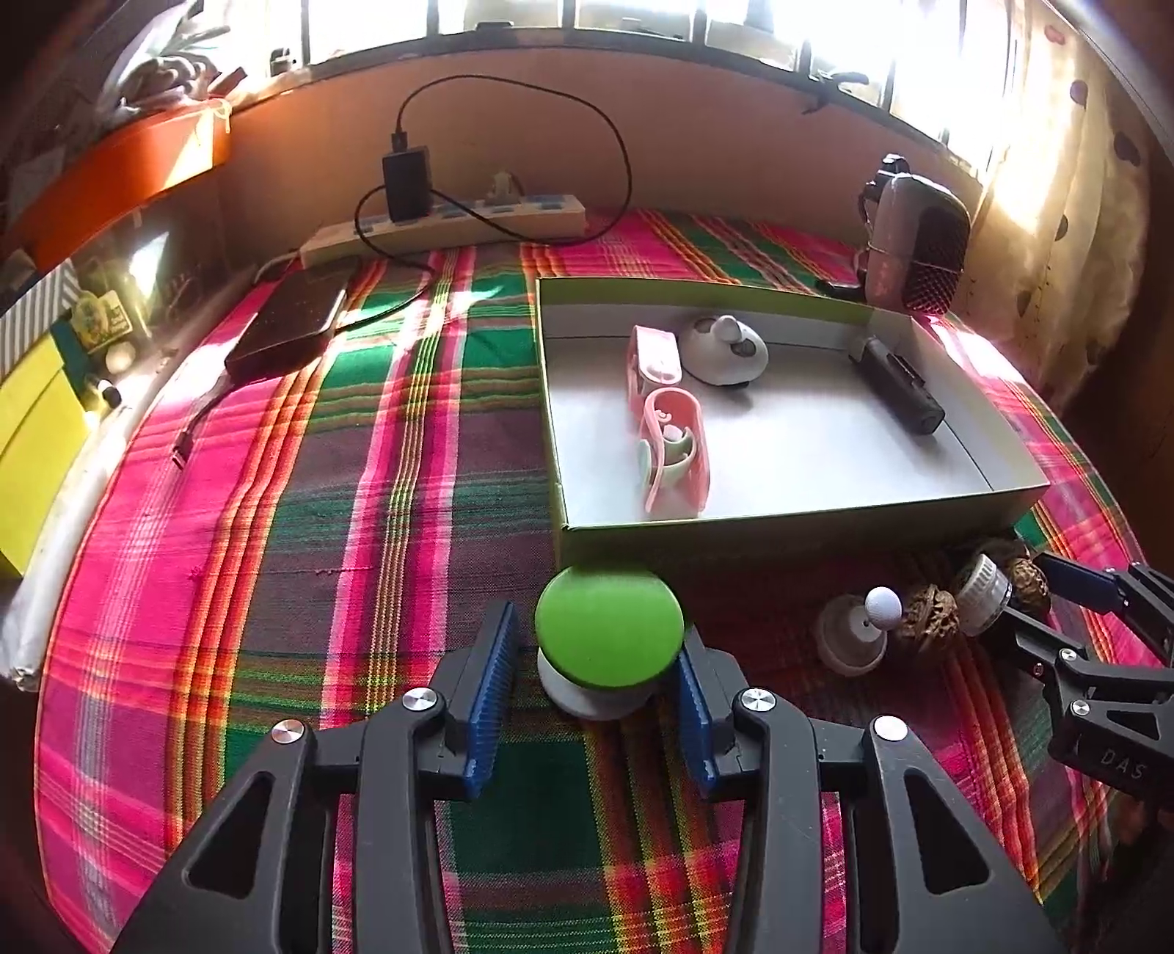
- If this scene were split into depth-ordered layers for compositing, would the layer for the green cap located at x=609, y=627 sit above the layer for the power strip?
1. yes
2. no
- 1
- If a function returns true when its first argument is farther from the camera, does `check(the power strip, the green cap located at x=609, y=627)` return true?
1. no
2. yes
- 2
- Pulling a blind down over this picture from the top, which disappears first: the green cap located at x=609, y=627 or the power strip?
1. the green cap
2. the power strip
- 2
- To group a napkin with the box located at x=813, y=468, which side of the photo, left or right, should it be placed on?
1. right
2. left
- 1
